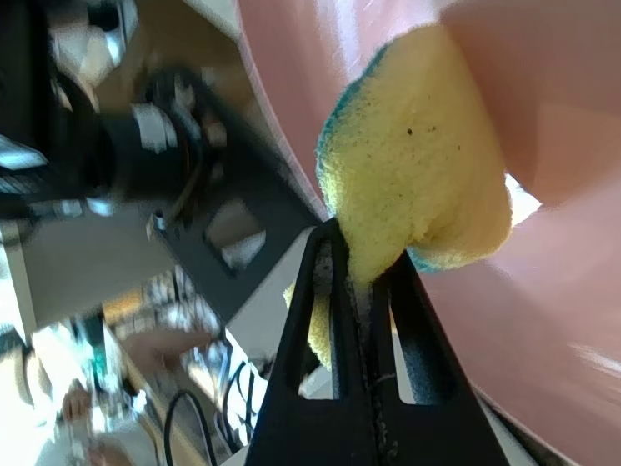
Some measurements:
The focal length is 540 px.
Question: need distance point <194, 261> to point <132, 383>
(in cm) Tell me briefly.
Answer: approx 158.4 cm

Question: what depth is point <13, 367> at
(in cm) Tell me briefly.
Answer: Around 316.8 cm.

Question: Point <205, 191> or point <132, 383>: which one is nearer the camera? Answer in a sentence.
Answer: Point <205, 191> is closer to the camera.

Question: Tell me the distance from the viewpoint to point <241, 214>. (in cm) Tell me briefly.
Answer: Maybe 47.1 cm.

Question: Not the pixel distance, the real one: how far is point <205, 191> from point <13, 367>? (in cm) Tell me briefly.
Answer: ~328.7 cm

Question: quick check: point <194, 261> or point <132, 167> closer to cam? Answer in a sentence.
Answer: Point <132, 167> is nearer.

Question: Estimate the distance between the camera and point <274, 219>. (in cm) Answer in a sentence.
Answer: I'd estimate 44.6 cm.

